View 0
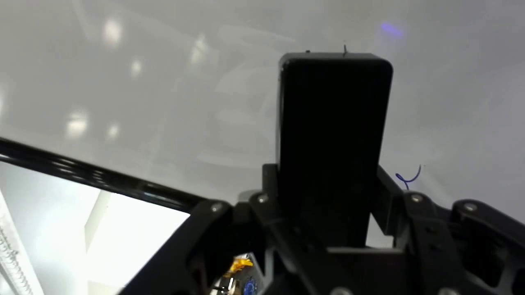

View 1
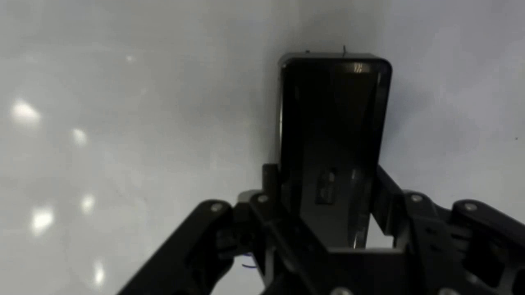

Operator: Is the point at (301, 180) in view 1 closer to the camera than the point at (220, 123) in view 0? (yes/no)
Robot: Yes
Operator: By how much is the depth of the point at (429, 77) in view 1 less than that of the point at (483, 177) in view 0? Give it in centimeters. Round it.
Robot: 16
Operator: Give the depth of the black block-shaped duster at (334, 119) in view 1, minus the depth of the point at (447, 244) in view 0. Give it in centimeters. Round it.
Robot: 5
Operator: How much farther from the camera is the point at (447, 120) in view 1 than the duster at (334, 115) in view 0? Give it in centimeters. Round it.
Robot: 5
